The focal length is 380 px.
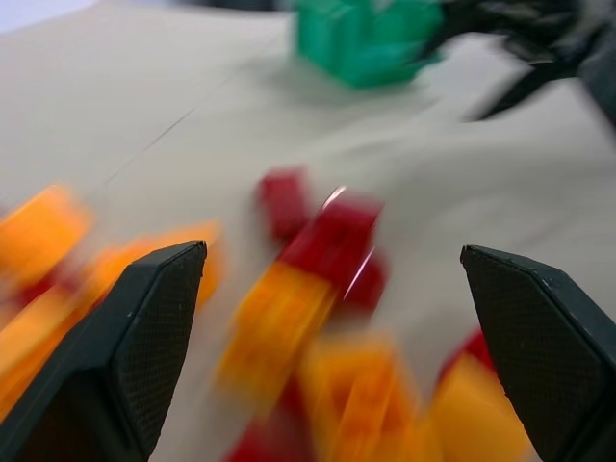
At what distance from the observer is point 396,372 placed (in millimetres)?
141

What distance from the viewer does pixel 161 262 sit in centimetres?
7.8

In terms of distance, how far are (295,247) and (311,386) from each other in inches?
3.09

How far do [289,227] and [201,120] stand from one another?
0.195 metres

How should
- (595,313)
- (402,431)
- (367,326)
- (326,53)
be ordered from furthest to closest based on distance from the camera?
1. (326,53)
2. (367,326)
3. (402,431)
4. (595,313)

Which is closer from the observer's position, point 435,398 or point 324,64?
point 435,398

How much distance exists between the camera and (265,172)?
28.8cm

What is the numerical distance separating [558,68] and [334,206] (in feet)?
0.663

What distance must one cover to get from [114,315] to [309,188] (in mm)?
215

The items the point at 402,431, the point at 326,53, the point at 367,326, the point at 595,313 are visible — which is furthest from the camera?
the point at 326,53

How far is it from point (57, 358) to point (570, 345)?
8.2 centimetres

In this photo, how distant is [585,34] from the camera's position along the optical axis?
0.257 meters

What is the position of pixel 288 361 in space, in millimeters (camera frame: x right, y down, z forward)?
(-8, 53, 155)

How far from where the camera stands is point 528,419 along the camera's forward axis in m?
0.072

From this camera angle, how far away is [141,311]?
6.4 centimetres

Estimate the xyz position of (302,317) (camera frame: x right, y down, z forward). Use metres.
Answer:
(-0.002, 0.037, 0.165)

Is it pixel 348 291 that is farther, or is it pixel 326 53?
pixel 326 53

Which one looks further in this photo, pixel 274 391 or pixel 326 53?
pixel 326 53

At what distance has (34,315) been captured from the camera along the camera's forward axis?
0.494 ft

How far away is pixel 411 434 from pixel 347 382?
27 millimetres

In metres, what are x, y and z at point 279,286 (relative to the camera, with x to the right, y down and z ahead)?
(-0.013, 0.025, 0.178)

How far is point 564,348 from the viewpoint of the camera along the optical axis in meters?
0.063

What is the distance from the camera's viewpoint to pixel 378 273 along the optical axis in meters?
0.200
